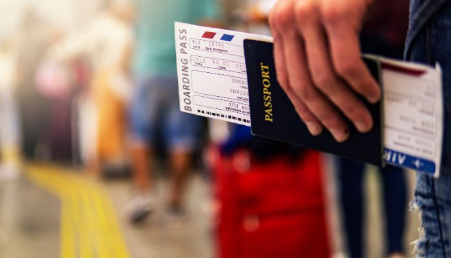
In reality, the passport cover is 0.083 m wide.
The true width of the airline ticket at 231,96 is 0.099 m.
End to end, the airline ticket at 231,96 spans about 0.194 m.
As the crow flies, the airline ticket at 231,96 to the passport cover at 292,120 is 0.047 m.
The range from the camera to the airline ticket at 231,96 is 0.594 m.
